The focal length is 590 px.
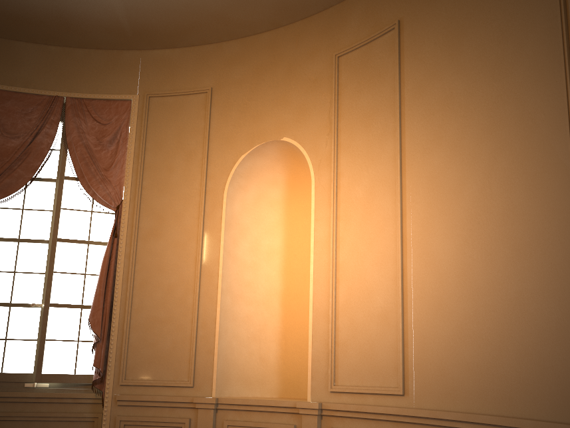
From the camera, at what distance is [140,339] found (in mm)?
5323

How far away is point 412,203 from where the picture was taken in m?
4.14

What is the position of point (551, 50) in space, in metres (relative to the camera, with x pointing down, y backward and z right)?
(-0.86, -3.10, 1.40)

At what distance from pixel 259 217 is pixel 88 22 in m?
2.42

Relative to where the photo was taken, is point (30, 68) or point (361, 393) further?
point (30, 68)

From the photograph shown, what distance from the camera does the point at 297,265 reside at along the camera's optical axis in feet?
17.8

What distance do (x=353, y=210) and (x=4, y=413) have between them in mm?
3634

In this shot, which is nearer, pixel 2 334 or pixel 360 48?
pixel 360 48

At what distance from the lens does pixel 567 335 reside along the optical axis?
2736 millimetres

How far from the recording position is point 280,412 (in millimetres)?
4635

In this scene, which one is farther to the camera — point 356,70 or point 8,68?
point 8,68

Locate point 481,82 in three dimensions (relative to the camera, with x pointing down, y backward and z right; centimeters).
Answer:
(-82, -371, 124)

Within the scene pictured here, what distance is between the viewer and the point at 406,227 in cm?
415

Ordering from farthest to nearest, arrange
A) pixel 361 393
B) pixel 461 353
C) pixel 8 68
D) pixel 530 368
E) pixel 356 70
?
1. pixel 8 68
2. pixel 356 70
3. pixel 361 393
4. pixel 461 353
5. pixel 530 368

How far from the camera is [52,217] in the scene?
5.86 m

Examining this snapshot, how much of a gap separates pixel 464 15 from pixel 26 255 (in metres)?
4.44

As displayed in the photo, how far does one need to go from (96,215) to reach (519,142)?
13.5 feet

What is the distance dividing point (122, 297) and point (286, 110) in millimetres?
2271

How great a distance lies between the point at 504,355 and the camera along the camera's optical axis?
318cm

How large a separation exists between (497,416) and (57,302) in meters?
4.11

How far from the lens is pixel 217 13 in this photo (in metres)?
5.48

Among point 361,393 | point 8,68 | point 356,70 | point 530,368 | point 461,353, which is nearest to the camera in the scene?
point 530,368

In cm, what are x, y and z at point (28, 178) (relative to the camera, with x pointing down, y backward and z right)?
(-33, -576, -243)
